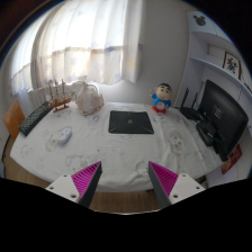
Q: Would you say the point at (185, 78) or the point at (106, 55) is farther from the camera?
A: point at (185, 78)
Q: How far is the point at (163, 109) from the point at (95, 113) in millimeters?
A: 479
Q: How long would a straight line from the point at (185, 78) to the point at (106, 55) be in millimeters?
A: 781
Q: Depth-wise, the point at (126, 106) or the point at (155, 125): which comes first?
A: point at (155, 125)
Q: what is distance between the point at (155, 125) and the point at (130, 43)
[millimeters]
A: 708
Q: From the camera, how far is the point at (163, 109) in millimeters?
A: 678
Q: Depth estimate for the point at (95, 113), please. [millimeters]
A: 602
Q: Tell me how far into the scene the point at (130, 43) sits, measured from the camera. [millimeters]
A: 606
